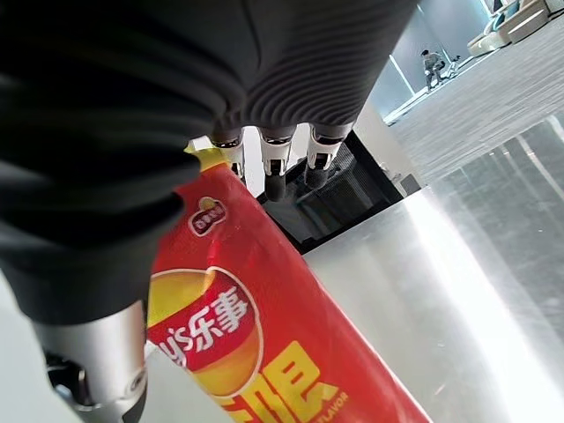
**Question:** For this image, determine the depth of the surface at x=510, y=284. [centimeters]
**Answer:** Looks like 27.2 cm.

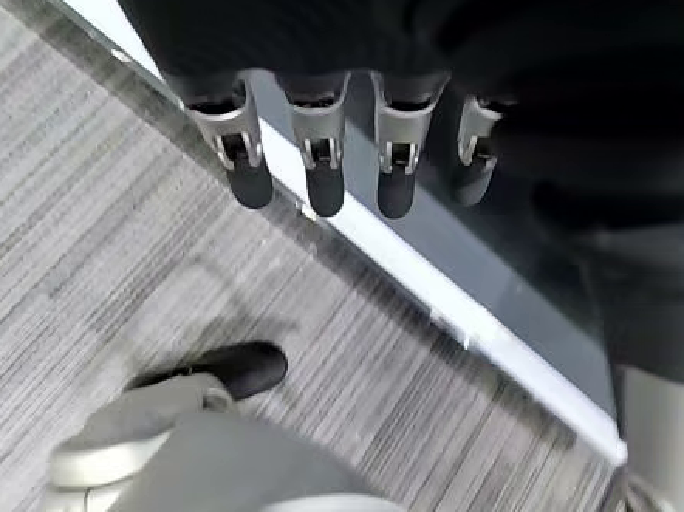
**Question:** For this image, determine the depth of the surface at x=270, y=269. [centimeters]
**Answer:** Looks like 64.2 cm.

